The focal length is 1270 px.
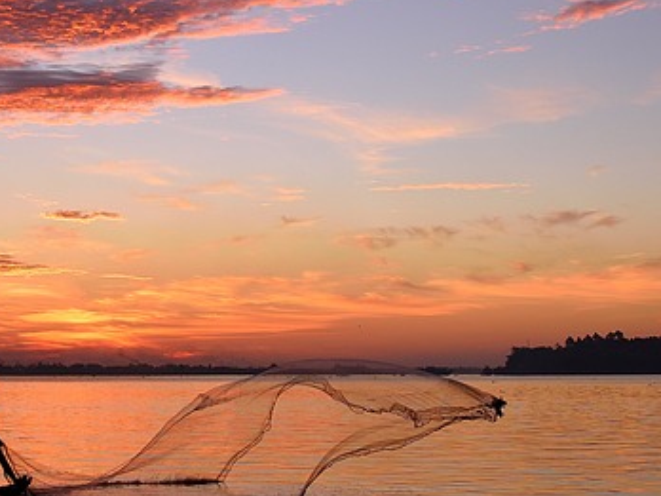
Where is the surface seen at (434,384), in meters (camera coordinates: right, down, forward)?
(1.82, 2.48, 23.82)

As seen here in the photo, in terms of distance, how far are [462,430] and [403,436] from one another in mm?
44623

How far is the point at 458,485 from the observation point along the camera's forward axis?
3791cm

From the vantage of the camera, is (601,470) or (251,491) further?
(601,470)

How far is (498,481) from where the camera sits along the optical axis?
3927cm

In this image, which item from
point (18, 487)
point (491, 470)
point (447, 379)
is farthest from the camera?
point (491, 470)

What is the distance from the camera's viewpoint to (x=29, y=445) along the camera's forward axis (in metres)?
60.9

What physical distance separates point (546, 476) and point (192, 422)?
1840cm

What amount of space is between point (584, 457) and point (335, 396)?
2716cm

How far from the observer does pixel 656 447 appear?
184 feet

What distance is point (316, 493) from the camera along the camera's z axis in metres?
35.7

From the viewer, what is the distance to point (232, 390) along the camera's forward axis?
978 inches

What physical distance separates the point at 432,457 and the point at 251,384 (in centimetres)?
2599

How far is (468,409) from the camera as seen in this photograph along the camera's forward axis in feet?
79.2

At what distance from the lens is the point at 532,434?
2641 inches

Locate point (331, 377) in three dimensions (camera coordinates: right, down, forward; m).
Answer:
(-0.03, 2.40, 24.09)

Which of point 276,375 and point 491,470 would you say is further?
point 491,470

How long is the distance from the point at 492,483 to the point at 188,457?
12333mm

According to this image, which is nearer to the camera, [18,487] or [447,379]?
[447,379]

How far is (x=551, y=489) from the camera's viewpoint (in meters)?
37.2

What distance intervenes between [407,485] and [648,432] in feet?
112

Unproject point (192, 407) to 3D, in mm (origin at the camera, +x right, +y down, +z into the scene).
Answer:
(-2896, 3326, 26524)

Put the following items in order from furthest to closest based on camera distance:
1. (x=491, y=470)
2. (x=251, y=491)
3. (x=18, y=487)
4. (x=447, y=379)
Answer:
(x=491, y=470)
(x=251, y=491)
(x=18, y=487)
(x=447, y=379)
